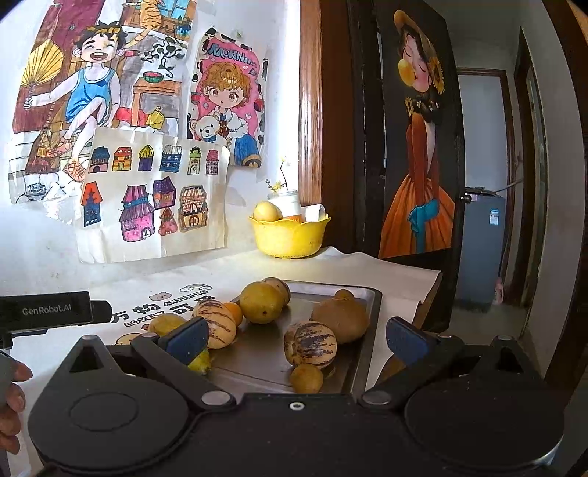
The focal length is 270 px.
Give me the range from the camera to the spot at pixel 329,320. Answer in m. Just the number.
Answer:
0.270
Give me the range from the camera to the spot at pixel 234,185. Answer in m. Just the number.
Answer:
0.684
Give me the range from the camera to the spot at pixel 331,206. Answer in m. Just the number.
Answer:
0.821
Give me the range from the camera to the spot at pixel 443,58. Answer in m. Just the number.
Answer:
1.078
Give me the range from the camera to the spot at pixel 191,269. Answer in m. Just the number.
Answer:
0.567
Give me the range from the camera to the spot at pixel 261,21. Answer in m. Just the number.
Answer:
0.620
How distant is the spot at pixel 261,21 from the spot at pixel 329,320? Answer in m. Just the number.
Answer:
0.874
